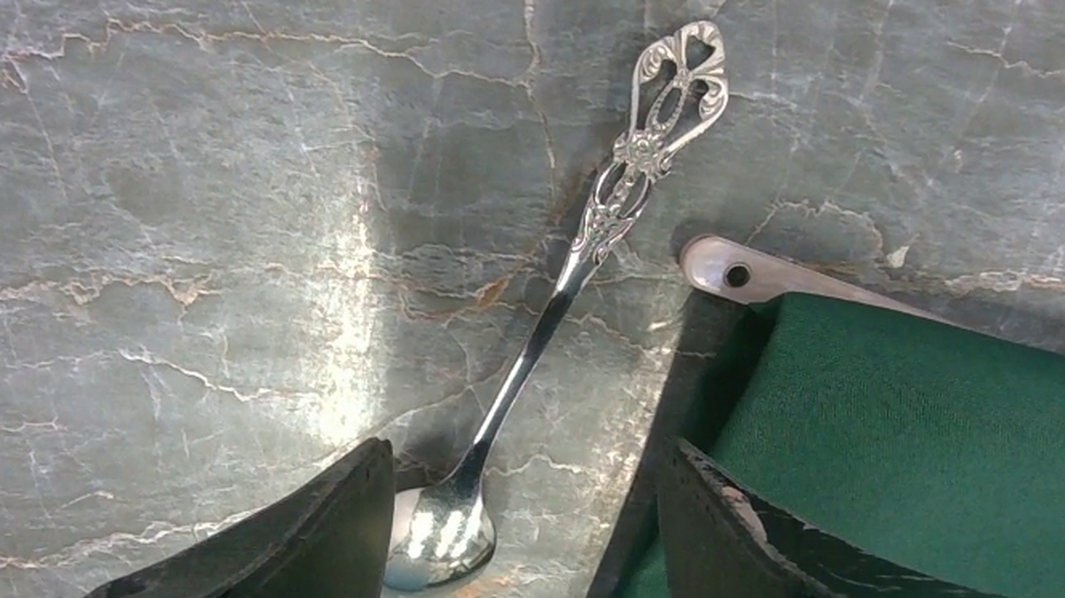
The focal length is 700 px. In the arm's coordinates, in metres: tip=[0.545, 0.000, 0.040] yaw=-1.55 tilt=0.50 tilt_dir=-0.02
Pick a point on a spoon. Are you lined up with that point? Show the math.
Spoon: pixel (443, 541)
Going straight down, the gripper lands at: (521, 406)
Error right in the image ≈ -0.021 m
Error up in the image ≈ -0.039 m
Image right, in the arm's axes = (cos(yaw), sin(yaw)) = (cos(-1.55), sin(-1.55)) = (0.021, -1.000)
Image up, in the arm's axes = (-sin(yaw), cos(yaw)) = (1.000, 0.021)
Move = error right · image right + error up · image up = -0.021 · (0.021, -1.000) + (-0.039) · (1.000, 0.021) = (-0.039, 0.020) m
Target = tip + move = (0.545, 0.000) + (-0.039, 0.020) = (0.506, 0.020) m
Length of the move = √((-0.039)² + 0.020²) = 0.044 m
Lined up (within 0.02 m)? 0.044 ≥ 0.02, so no
